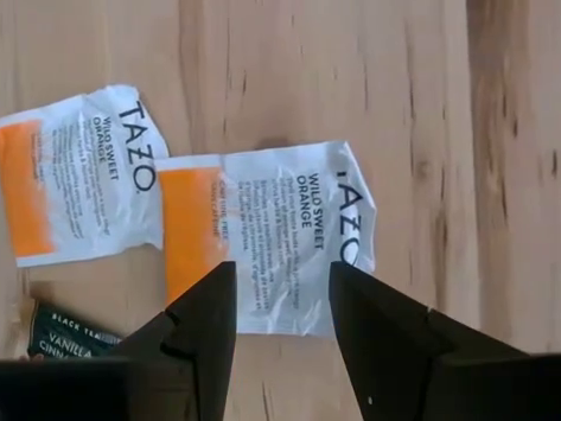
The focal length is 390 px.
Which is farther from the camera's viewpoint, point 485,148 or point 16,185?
point 16,185

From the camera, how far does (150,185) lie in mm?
144

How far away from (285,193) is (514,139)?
0.07 m

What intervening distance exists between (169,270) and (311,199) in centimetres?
5.9

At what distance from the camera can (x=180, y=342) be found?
6.1 cm

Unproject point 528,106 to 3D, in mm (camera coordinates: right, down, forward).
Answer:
(74, -32, 121)

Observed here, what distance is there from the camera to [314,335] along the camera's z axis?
133mm

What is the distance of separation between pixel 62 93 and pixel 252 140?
8.7cm

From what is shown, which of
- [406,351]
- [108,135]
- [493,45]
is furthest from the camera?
[108,135]

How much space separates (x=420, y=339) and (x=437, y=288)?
0.07 metres

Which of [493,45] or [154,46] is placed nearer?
[493,45]

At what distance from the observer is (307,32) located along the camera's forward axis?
13.4cm

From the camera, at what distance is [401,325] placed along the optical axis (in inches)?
2.73

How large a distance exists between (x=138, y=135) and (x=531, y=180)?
133 millimetres

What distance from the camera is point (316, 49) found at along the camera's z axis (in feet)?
0.44

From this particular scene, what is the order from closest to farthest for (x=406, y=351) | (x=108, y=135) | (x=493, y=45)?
(x=406, y=351) → (x=493, y=45) → (x=108, y=135)

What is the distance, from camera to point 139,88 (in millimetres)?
147

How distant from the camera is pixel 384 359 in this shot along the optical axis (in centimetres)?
7.4

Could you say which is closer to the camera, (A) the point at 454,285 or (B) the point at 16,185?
(A) the point at 454,285

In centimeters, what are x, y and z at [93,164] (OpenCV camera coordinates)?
(-7.5, -1.8, 14.7)

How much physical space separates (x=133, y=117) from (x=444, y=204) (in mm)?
115

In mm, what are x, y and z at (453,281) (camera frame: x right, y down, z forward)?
(54, 22, 126)

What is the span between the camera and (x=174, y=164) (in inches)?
5.57
